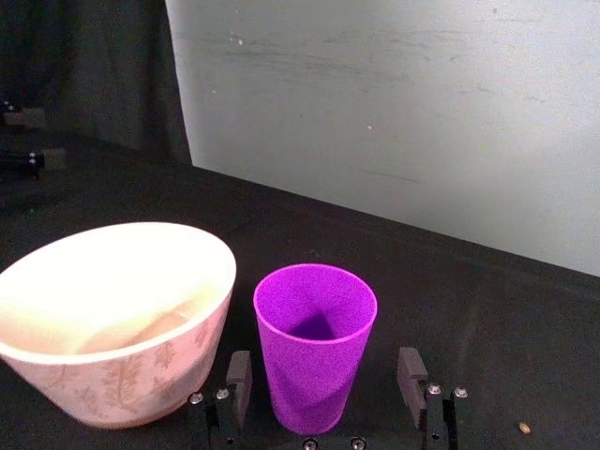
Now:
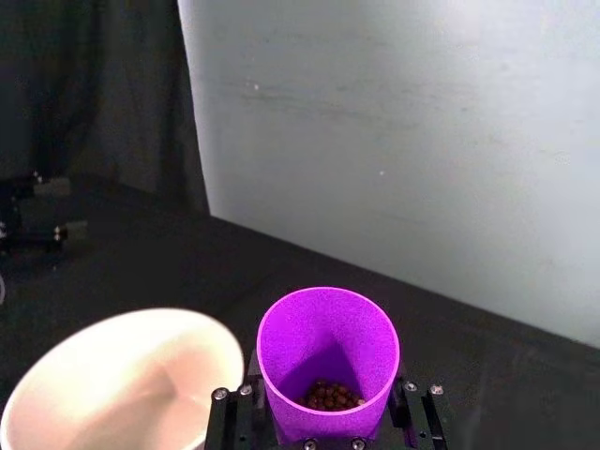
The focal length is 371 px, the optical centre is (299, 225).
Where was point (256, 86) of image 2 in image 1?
[240, 41]
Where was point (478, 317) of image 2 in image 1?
[469, 249]
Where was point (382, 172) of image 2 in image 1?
[369, 128]
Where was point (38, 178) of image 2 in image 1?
[10, 107]
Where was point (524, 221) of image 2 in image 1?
[512, 172]
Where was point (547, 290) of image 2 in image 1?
[533, 241]
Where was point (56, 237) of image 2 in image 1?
[32, 161]
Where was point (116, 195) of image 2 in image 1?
[95, 149]
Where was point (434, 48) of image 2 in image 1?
out of view
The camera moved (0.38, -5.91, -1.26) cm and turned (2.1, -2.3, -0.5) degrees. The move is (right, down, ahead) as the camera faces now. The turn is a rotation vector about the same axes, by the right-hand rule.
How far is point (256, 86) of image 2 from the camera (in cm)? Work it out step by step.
In image 1: (240, 41)
Lens distortion: small
Without the rotation = (240, 41) rotated by (-2.1, 2.3, 0.5) degrees = (258, 58)
Disparity in y = 58 - 86 = -28 px
Pixels from centre = 58 - 225 = -167 px
Depth = (focal length * move down - pixels from centre * move ahead) / disparity = (371 * (-5.91) - (-167) * (-1.26)) / (-28) = (-2192.61 - 210.42) / (-28) = -2403.03 / (-28) = 85.8 cm
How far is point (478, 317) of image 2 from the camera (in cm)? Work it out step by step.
In image 1: (469, 249)
Lens distortion: small
Without the rotation = (469, 249) rotated by (-2.1, 2.3, 0.5) degrees = (488, 265)
Disparity in y = 265 - 317 = -52 px
Pixels from centre = 265 - 225 = 40 px
Depth = (focal length * move down - pixels from centre * move ahead) / disparity = (371 * (-5.91) - 40 * (-1.26)) / (-52) = (-2192.61 - (-50.4)) / (-52) = -2142.21 / (-52) = 41.2 cm
